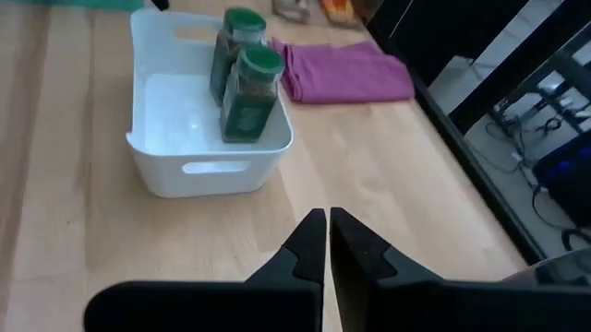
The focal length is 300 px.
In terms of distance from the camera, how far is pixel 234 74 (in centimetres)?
28.9

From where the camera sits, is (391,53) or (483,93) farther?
(483,93)

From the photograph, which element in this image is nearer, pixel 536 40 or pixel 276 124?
pixel 276 124

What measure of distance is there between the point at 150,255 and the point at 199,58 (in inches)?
9.57

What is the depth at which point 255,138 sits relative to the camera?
34.6cm

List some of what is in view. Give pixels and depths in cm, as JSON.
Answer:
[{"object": "white bin", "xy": [207, 171], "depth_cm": 26.3}]

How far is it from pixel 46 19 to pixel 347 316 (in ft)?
1.616

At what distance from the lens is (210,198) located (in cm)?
30.5

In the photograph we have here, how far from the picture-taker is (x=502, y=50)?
3027mm

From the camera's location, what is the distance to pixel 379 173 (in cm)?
40.2

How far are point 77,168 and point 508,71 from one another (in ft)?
5.937

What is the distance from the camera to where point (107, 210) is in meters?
0.267

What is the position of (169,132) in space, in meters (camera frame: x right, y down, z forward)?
(-0.141, -0.040, 0.332)

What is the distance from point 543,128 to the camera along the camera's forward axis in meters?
2.530

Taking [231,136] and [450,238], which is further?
[450,238]

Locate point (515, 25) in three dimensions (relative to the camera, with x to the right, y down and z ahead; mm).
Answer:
(2433, -1595, 3300)

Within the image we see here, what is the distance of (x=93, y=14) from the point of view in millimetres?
404

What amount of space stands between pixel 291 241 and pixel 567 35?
180.8 cm
